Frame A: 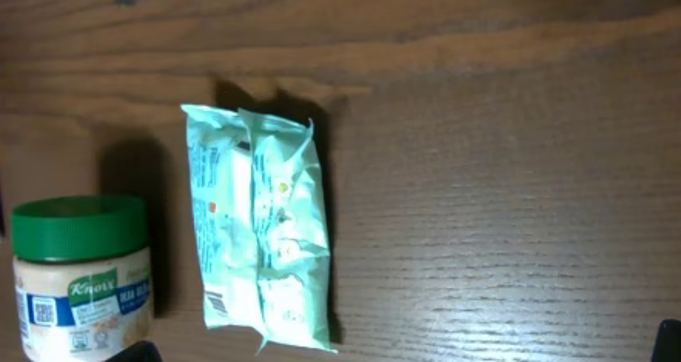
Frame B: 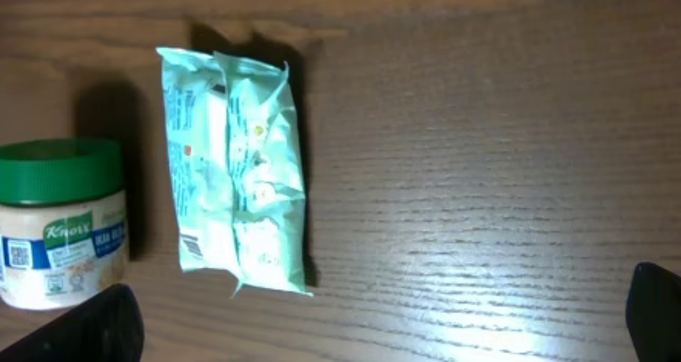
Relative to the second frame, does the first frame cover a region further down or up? up
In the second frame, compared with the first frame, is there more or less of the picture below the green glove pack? more
